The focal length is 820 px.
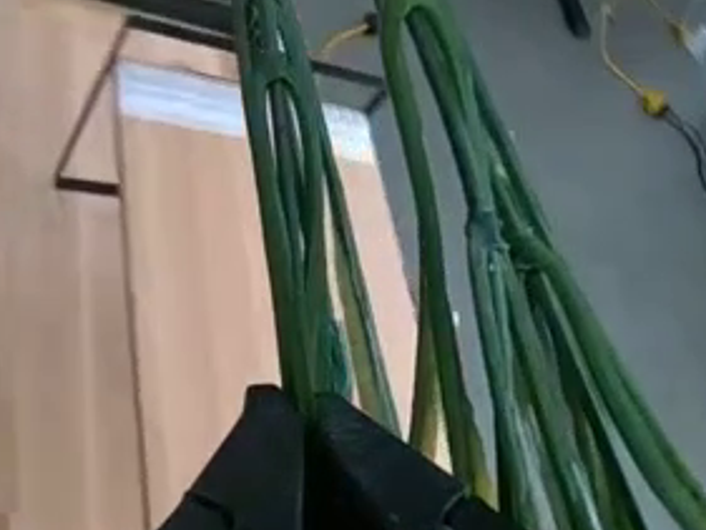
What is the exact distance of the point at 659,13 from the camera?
11.801 ft

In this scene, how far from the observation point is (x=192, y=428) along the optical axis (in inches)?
16.42

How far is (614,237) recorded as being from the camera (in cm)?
262.8

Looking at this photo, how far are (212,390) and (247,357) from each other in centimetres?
3.2

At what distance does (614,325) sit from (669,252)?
49.3 centimetres

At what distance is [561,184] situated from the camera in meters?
2.61

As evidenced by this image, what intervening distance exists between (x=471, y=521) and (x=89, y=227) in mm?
586

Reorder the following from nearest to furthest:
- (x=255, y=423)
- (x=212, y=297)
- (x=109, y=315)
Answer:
(x=255, y=423) < (x=212, y=297) < (x=109, y=315)

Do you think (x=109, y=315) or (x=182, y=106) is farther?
(x=109, y=315)

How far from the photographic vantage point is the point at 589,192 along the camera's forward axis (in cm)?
267.6

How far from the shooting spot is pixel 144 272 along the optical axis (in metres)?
0.45

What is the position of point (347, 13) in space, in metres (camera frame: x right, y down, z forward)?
(-0.024, -0.767, 2.518)

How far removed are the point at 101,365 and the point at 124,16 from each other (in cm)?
35.5

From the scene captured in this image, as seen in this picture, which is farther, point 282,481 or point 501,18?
point 501,18

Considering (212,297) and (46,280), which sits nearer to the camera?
(212,297)

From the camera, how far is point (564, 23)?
10.287 feet

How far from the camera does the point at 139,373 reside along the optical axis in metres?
0.41

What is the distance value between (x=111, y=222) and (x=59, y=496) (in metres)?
0.22

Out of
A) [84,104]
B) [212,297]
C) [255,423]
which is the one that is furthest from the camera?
[84,104]

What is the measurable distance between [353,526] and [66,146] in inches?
24.04

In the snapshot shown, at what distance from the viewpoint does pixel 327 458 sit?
86 millimetres

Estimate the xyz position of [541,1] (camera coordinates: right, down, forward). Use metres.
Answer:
(0.676, -0.968, 3.126)

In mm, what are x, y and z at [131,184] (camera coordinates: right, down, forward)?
(-132, -48, 472)
